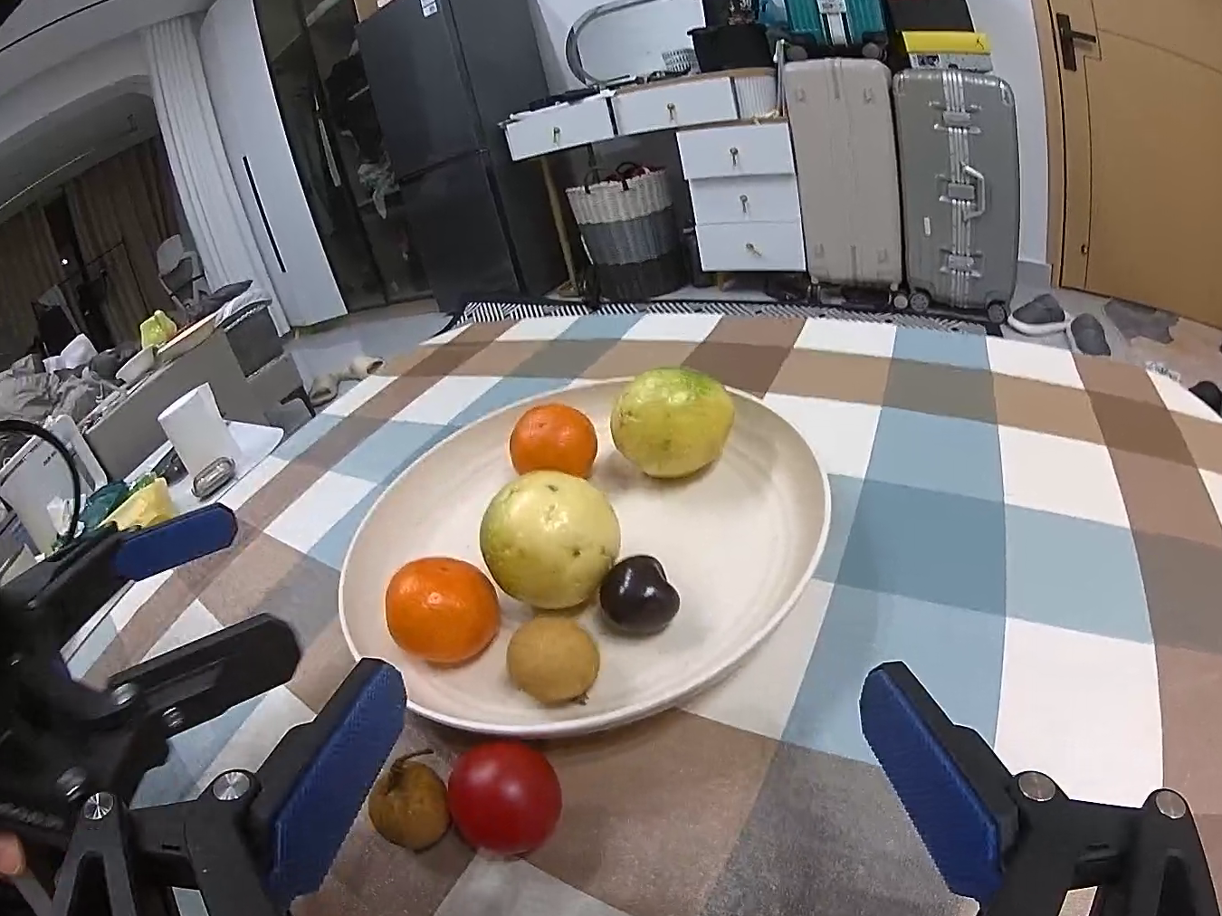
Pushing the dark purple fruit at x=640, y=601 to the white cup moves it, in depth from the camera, farther
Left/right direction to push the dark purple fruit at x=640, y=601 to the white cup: left.
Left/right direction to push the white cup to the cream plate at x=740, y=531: right.
